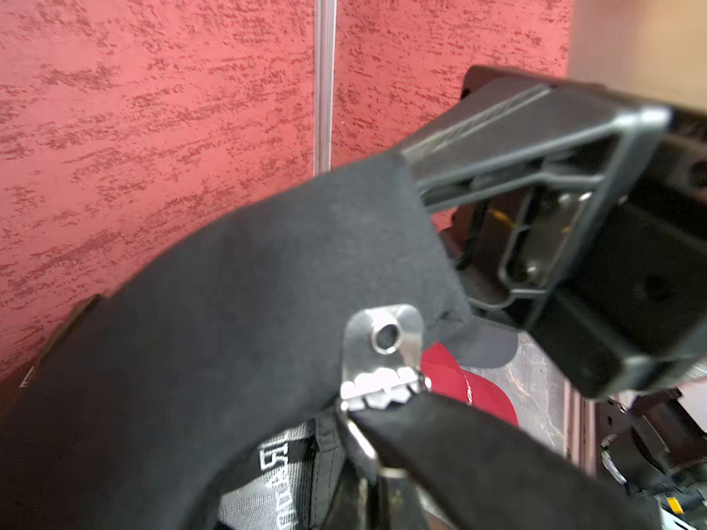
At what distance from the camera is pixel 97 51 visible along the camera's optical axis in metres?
0.376

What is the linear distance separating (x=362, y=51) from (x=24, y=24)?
0.516 metres

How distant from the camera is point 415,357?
7.0 cm

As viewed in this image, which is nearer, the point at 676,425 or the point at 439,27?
the point at 676,425

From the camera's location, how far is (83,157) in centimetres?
40.8

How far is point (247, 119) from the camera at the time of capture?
58.8 cm

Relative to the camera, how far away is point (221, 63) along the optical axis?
0.505 meters

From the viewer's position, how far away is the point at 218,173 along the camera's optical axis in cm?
58.4

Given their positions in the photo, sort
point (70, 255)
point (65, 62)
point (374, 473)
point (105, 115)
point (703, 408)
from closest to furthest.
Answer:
point (374, 473)
point (703, 408)
point (65, 62)
point (105, 115)
point (70, 255)

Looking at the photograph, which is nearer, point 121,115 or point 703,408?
point 703,408

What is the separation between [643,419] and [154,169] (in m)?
0.742

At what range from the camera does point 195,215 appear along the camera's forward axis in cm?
58.0

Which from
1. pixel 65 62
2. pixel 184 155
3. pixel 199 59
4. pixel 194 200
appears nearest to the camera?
pixel 65 62

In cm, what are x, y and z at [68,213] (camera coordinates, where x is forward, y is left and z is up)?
(42.0, 37.4, 6.4)

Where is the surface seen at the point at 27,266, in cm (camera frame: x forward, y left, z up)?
(40.9, 41.3, -0.1)

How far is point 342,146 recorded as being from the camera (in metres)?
0.791

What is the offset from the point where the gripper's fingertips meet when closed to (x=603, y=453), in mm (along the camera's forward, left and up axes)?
(304, -349, -201)

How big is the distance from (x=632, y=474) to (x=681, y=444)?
88 mm

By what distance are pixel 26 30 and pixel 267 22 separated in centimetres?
34.0

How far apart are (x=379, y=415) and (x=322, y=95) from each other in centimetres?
78.4

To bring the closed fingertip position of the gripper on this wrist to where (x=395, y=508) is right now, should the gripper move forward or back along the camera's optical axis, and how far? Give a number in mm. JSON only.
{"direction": "back", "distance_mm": 34}

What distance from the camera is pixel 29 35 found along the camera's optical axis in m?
0.330

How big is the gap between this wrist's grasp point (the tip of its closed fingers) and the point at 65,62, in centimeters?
49.8

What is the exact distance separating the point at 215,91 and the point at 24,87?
0.764 ft

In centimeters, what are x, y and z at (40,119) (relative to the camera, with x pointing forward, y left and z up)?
(36.2, 35.2, 15.5)

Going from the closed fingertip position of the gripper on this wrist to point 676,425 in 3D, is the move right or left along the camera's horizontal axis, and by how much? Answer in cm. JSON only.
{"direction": "right", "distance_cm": 35.4}

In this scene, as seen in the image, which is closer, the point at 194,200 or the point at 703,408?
the point at 703,408
